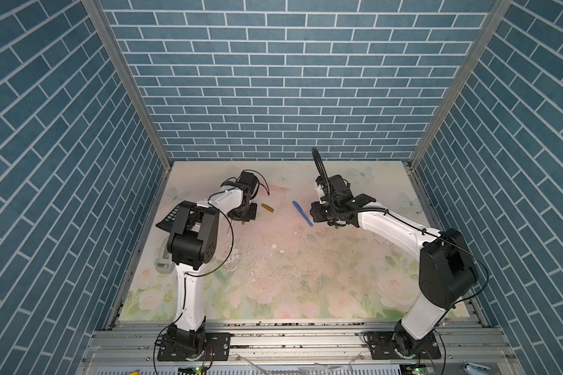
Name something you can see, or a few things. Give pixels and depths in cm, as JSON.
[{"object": "black calculator", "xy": [166, 224], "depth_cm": 98.6}, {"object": "white blue stapler", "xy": [481, 374], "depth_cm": 70.0}]
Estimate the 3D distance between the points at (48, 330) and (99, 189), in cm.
38.3
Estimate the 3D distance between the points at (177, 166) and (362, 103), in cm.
88.2
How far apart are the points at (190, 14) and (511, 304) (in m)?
1.288
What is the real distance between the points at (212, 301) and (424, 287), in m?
0.631
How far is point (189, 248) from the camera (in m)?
0.567
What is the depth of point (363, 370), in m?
0.722
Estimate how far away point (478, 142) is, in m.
0.866
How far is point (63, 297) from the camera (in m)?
0.669
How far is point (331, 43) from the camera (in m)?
0.857
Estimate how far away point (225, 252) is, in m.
0.944
